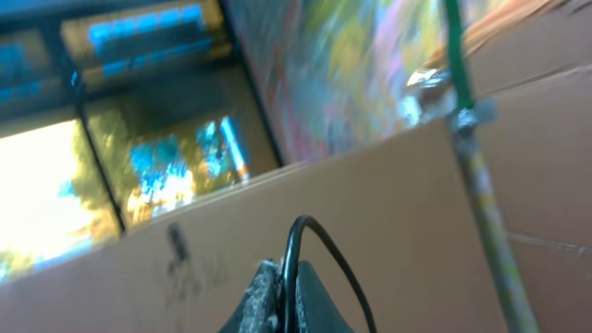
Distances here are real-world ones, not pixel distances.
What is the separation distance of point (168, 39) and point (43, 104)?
90.6 cm

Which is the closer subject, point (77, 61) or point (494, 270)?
point (494, 270)

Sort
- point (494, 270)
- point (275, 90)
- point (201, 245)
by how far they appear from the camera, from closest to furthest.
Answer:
1. point (201, 245)
2. point (494, 270)
3. point (275, 90)

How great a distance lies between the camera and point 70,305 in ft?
1.176

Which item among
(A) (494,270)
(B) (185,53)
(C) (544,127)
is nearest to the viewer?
(C) (544,127)

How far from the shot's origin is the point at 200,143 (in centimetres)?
213.4

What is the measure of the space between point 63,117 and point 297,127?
1.549 m

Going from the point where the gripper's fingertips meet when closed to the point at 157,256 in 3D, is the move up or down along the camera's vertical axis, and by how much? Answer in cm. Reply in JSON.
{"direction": "down", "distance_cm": 8.6}

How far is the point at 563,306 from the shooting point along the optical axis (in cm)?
60.8

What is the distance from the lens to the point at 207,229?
418mm

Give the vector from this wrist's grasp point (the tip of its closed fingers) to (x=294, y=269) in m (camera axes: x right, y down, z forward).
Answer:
(0.001, -0.006, -0.011)

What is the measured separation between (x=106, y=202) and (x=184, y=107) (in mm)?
808

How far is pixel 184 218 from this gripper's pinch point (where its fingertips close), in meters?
0.350

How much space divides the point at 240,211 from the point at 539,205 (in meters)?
0.581

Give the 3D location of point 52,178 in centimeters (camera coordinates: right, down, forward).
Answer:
(-152.1, 8.2, 187.5)

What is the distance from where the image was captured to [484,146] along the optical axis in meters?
0.642

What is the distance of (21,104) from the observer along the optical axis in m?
1.871

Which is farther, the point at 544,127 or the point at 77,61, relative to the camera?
the point at 77,61

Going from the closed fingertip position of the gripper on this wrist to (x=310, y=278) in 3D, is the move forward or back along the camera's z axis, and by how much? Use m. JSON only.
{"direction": "back", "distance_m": 0.017}

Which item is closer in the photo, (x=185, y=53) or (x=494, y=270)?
(x=494, y=270)

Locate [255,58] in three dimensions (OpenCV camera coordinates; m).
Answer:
(-0.233, -0.661, 1.862)

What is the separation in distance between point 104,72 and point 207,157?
0.887m

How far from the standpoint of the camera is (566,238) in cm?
56.3

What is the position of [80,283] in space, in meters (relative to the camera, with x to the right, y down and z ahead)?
(-0.261, 0.145, 0.364)

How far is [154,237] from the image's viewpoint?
1.293 ft

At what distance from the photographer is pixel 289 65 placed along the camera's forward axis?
4.772ft

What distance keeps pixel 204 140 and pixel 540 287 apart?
6.409ft
